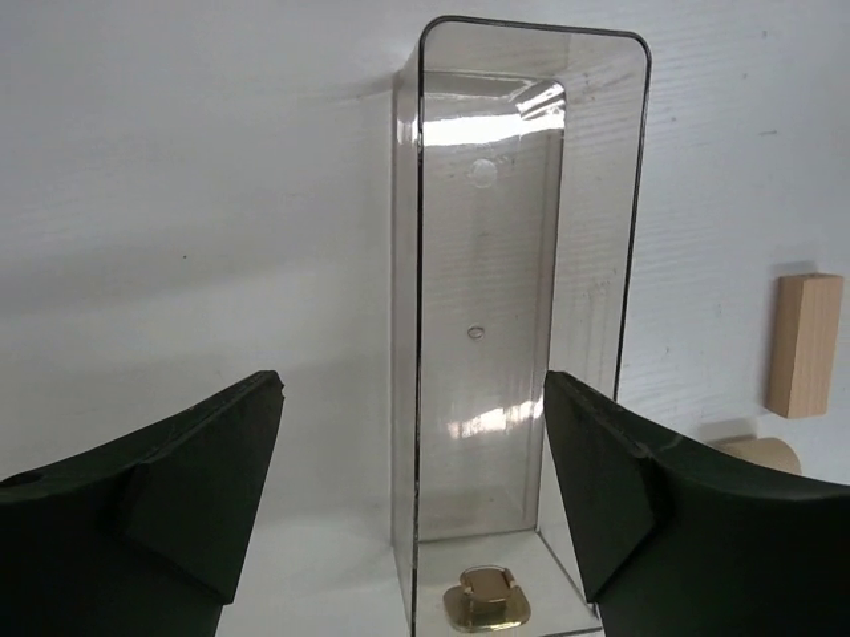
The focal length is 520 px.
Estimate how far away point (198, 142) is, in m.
0.202
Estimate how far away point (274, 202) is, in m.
0.213
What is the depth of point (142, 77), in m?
0.193
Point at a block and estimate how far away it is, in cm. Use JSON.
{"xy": [810, 297], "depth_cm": 25.8}
